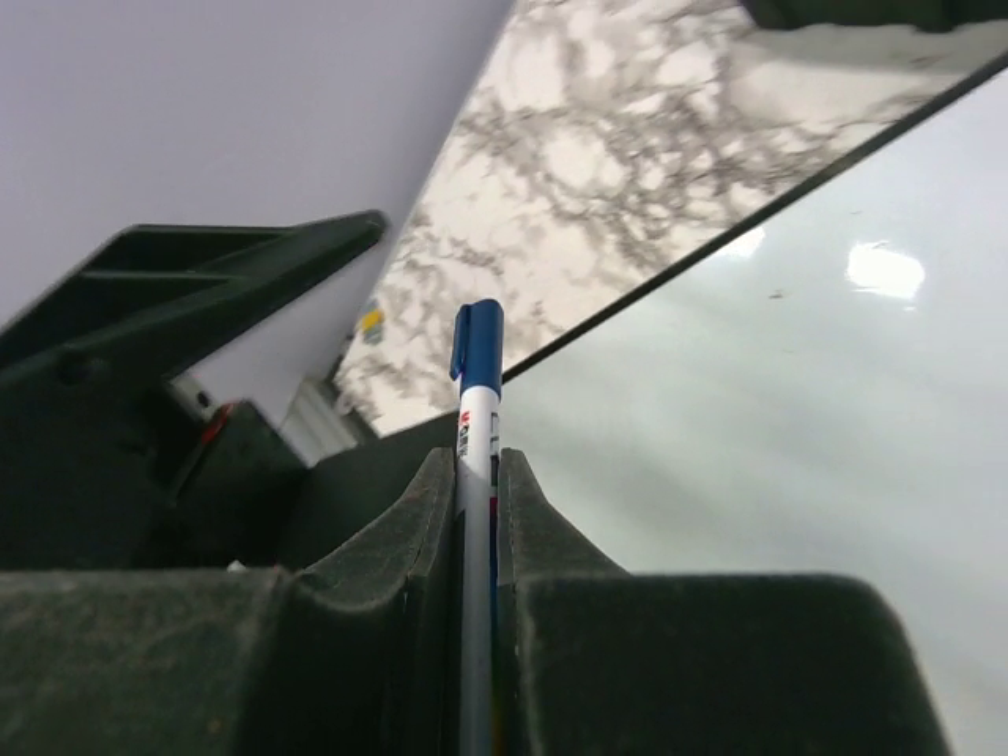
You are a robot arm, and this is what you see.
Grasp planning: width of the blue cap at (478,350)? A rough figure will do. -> 13 mm
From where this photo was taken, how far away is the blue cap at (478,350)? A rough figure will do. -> 168 mm
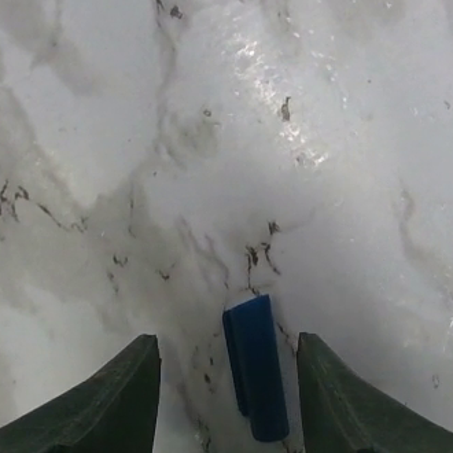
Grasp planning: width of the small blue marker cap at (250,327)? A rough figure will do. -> 14 mm
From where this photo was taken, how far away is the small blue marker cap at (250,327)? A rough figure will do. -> 153 mm
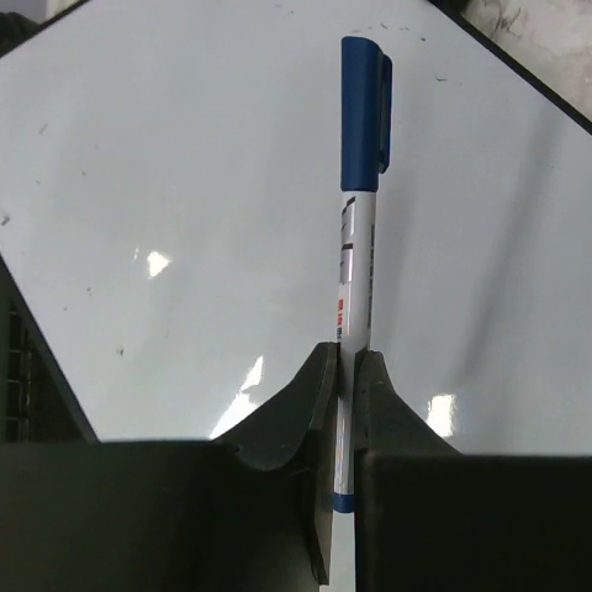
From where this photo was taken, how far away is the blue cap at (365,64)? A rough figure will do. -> 130 mm
